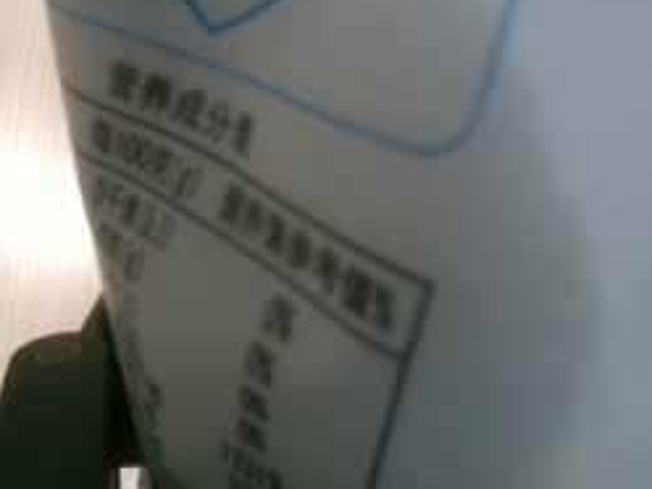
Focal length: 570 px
measured depth of pixel column 22, row 159 ... 24.1 cm
camera-nearest of pixel column 69, row 303 and pixel column 46, row 122 ... pixel column 46, row 122
depth at pixel column 67, row 230 ... 30.0 cm
camera-to-pixel column 56, row 203 distance ... 28.3 cm
depth reading for pixel column 32, row 211 ... 25.8 cm
pixel column 3, row 311 depth estimate ... 24.2 cm
